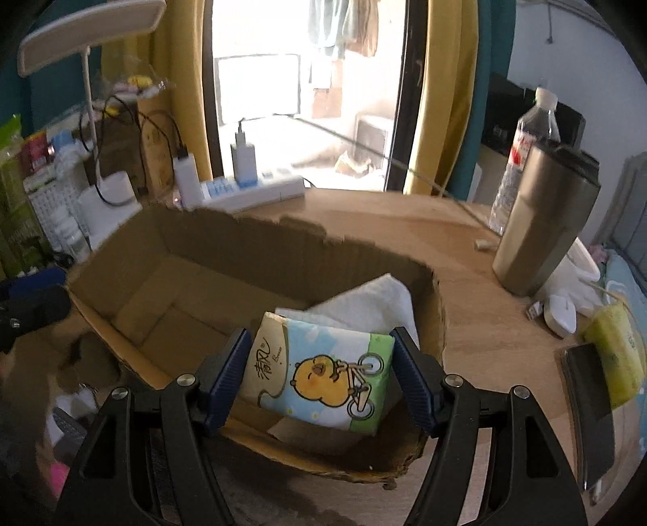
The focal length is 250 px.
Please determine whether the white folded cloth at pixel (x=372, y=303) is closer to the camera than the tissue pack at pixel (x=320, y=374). No.
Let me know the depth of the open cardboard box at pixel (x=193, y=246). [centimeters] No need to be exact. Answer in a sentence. The distance from the camera to the open cardboard box at pixel (x=193, y=246) comes out to 22cm.
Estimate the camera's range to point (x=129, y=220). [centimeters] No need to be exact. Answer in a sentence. Relative to the camera, point (x=129, y=220) sits at a depth of 18cm.
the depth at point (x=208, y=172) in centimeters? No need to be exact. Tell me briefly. In camera coordinates, point (x=208, y=172) has a depth of 48cm.
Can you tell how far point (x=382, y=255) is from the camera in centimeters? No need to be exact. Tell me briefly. Point (x=382, y=255) lies at roughly 15cm from the camera.
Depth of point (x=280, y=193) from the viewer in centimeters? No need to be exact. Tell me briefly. Point (x=280, y=193) lies at roughly 33cm from the camera.
